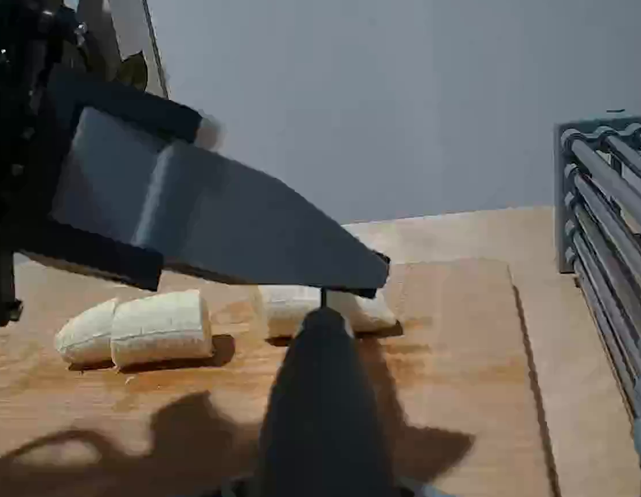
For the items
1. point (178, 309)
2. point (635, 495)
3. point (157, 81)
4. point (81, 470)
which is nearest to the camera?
point (635, 495)

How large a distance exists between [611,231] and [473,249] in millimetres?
191

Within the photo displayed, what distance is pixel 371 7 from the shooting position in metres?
1.487

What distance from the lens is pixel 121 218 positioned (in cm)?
11.7

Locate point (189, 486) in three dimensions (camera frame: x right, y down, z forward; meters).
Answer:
(-0.044, 0.078, 0.176)

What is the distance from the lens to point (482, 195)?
1.410 meters

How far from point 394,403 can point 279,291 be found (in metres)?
0.080

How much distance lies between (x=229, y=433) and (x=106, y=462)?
47 mm

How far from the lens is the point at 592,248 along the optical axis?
26.3 cm

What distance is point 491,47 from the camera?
129.4 cm

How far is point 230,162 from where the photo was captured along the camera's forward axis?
12.7cm

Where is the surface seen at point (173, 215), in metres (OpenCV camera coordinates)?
(-0.032, -0.007, 0.121)

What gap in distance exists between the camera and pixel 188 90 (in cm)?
168.0

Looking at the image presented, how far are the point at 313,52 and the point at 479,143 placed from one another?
1.741ft

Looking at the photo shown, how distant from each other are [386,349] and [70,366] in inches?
6.43

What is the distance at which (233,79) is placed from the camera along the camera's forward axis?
5.368 feet

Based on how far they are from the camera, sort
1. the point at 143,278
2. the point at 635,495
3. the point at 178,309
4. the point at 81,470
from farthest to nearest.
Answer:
the point at 178,309 → the point at 81,470 → the point at 635,495 → the point at 143,278

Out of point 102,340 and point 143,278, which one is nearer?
point 143,278

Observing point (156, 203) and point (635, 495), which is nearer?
point (156, 203)

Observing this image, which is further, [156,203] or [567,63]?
[567,63]

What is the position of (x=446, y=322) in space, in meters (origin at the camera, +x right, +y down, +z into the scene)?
(0.059, 0.034, 0.256)

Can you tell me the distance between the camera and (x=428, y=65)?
4.918ft
